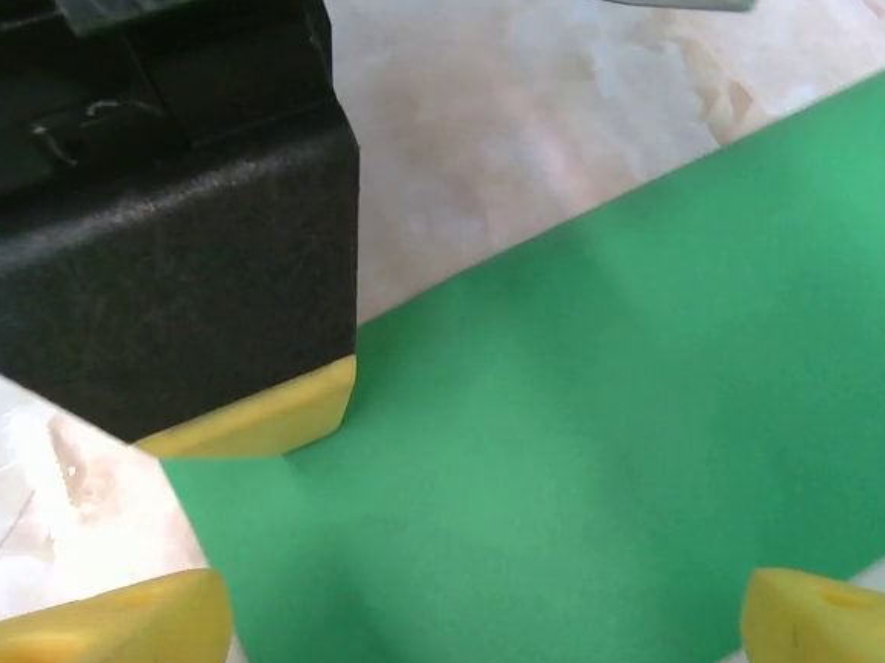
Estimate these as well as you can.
From where the fingers are now, what move reaches the paper @ (638, 412)? Give all three directions.
1) 4 cm right, 0 cm up, 5 cm forward 2) 4 cm left, 0 cm up, 5 cm forward
1
